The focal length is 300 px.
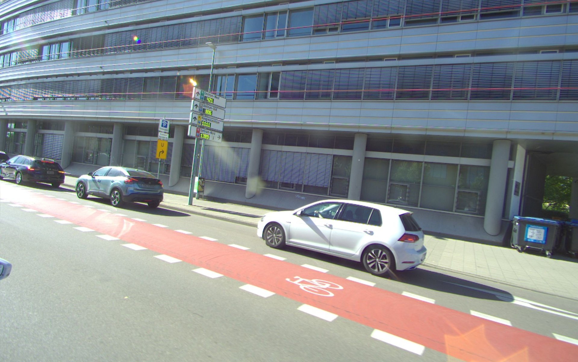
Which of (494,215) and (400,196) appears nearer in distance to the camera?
(494,215)

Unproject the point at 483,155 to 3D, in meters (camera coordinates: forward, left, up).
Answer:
(13.44, -8.73, 1.44)

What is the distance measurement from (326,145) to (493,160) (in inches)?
300

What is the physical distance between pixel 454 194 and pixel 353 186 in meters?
4.58

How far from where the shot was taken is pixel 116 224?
8029mm

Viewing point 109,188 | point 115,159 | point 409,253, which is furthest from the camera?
point 115,159

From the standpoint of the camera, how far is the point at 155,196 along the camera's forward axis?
39.3ft

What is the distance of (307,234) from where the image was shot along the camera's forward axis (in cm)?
699

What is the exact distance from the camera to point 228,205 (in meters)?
16.0

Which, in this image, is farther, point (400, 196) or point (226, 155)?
point (226, 155)

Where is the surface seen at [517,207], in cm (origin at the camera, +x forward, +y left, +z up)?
(1381, -1058, -80)

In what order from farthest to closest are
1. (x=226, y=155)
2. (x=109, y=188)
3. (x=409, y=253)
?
(x=226, y=155) → (x=109, y=188) → (x=409, y=253)

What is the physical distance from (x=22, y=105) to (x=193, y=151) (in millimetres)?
19183

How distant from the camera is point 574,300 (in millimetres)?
6360

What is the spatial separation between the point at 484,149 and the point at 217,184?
1447 centimetres

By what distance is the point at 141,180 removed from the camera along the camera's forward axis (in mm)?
11608

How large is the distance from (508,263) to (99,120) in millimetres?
25480

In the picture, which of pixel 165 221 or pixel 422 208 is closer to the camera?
pixel 165 221

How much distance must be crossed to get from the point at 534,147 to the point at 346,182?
28.5 ft

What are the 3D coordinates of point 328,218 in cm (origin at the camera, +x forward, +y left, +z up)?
(681, -87, -64)

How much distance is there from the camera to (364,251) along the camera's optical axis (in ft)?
20.5

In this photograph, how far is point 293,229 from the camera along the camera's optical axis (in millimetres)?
7200

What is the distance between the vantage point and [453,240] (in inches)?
492
